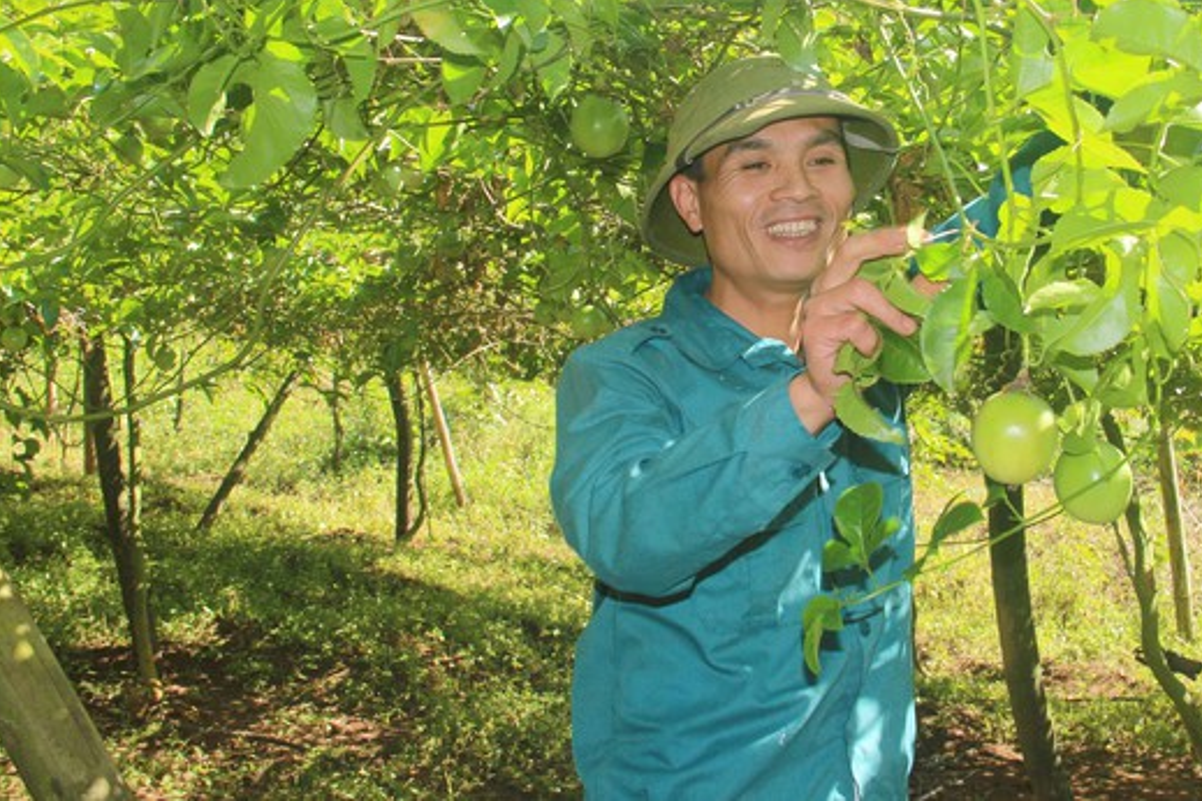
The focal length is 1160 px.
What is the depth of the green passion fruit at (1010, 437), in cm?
91.4
